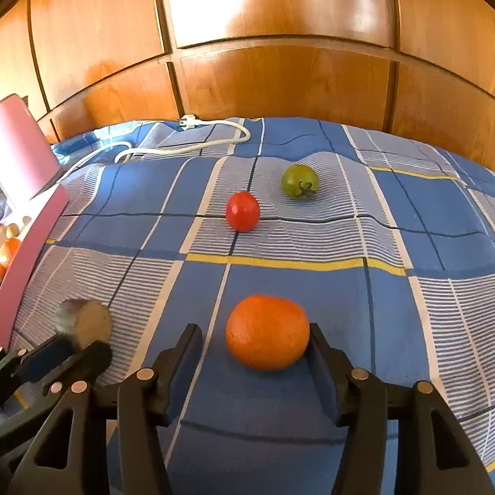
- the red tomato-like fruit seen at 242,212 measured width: 2.5 cm
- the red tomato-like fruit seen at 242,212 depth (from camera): 16.3 cm
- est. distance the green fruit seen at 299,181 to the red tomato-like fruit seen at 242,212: 5.8 cm
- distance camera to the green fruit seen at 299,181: 18.0 cm
